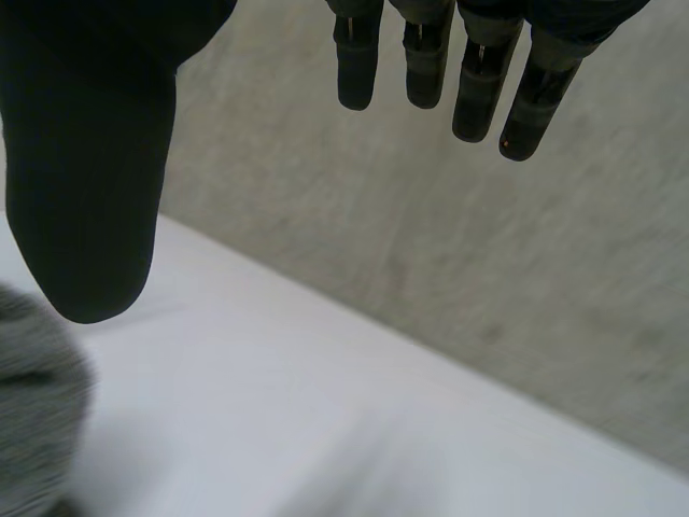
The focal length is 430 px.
What's the as-the-crow-flies distance from the surface at column 303, row 243 to the surface at column 670, row 344?
Answer:
23.0 inches
I'm trying to tell which is farther from the camera, the surface at column 388, row 135 or the surface at column 651, row 134.
Answer:
the surface at column 388, row 135
How far into the scene is the surface at column 218, row 108, counting from the camera?
Answer:
33.9 inches
distance camera the surface at column 247, row 74
Answer:
32.2 inches
How far from the camera would you say the surface at column 670, row 344 is?
Answer:
22.3 inches
dist the surface at column 651, row 134 to the surface at column 218, row 108?
Answer:
29.1 inches
Work out how far the surface at column 435, row 456 is from the camera's viewpoint.
Answer:
18.6 inches
How far from the camera would you say the surface at column 303, row 243 is?
Answer:
31.6 inches
